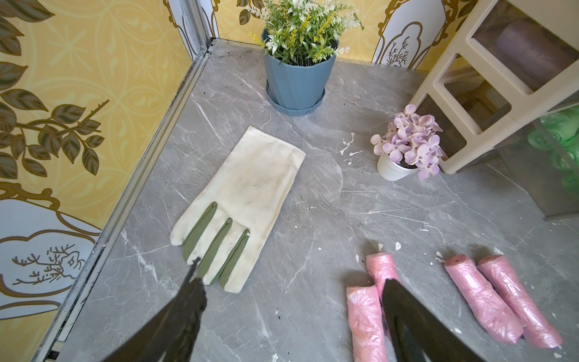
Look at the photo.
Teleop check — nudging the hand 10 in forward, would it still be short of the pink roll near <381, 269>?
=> No.
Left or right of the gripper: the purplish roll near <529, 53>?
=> Right.
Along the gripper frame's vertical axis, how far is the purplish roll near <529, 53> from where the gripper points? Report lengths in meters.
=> 0.102 m up.
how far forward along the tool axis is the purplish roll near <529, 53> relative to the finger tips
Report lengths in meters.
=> 0.225 m.
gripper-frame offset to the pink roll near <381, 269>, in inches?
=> 4.9 in to the right, 5.8 in down, 5.2 in forward.
